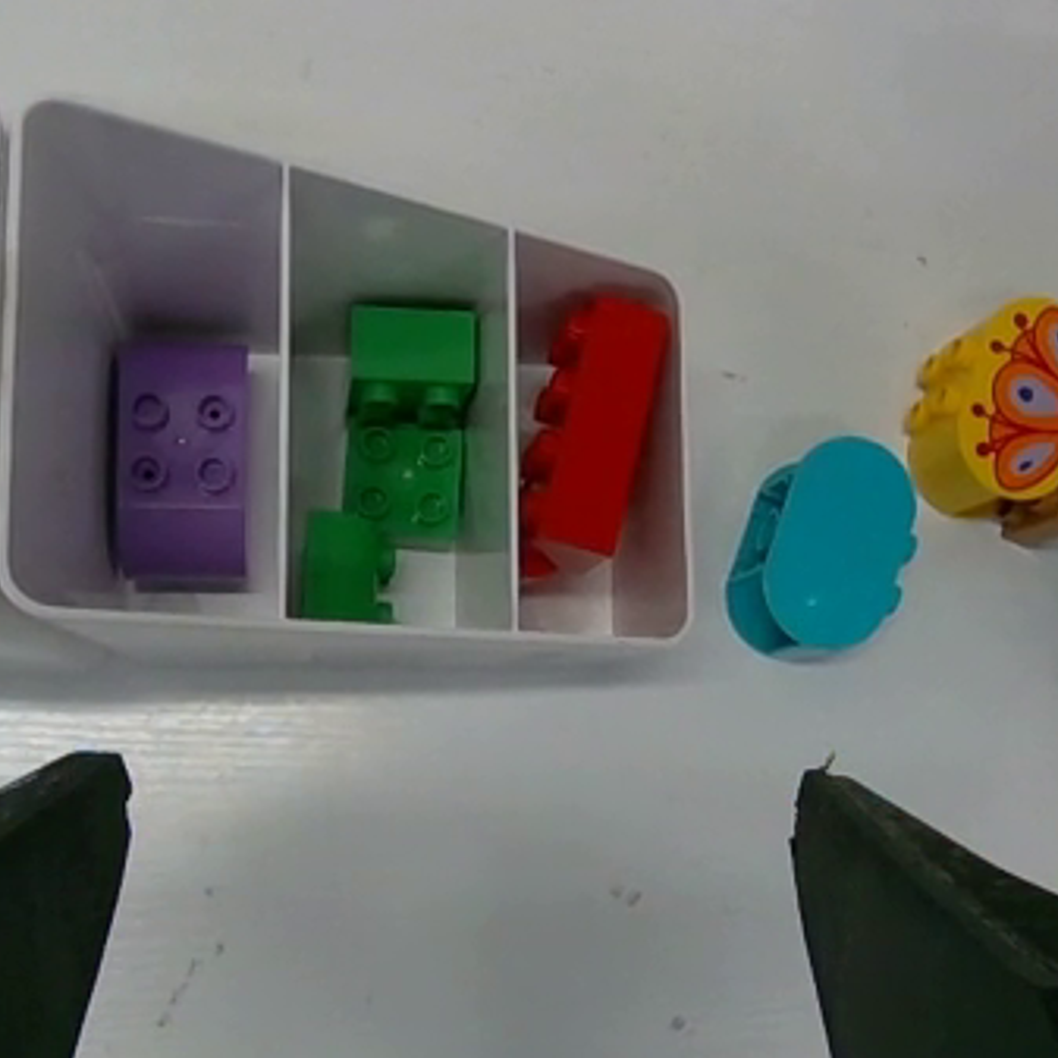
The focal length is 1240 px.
Operator: If the picture were rotated 90 degrees clockwise, would the red lego located at column 610, row 346 appear above or below the purple lego located at column 177, row 394?
Robot: below
Operator: Is it wrong to say the red lego located at column 610, row 346 isn't to the left of the purple lego located at column 177, row 394?
Robot: no
